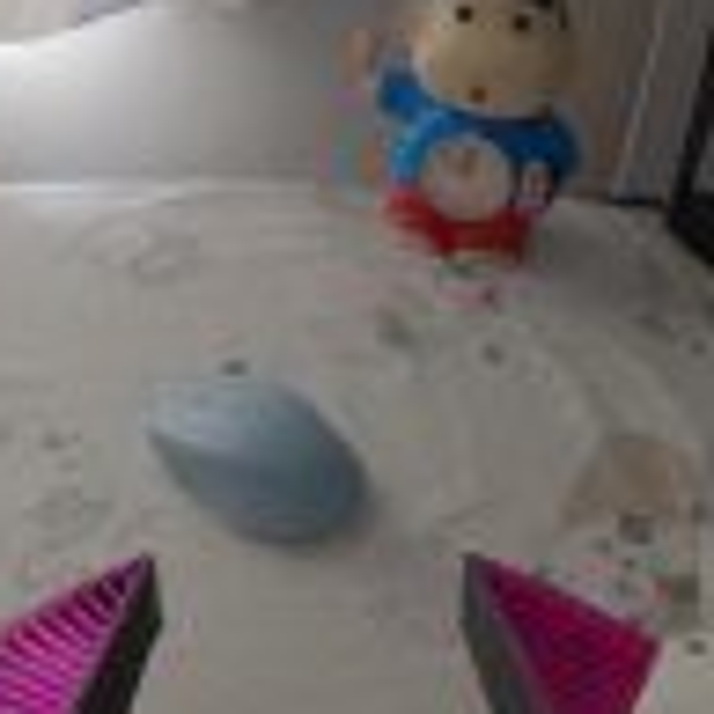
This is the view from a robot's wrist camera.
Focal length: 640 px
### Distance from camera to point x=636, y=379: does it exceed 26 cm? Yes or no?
yes

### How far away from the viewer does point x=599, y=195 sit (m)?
About 0.794 m from the camera.

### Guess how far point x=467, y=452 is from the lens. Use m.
Point x=467, y=452 sits about 0.316 m away.

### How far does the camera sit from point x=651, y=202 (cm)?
55.3 cm from the camera.

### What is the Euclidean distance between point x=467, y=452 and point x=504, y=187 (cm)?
Roughly 19.7 cm in a straight line.

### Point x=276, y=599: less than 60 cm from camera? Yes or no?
yes

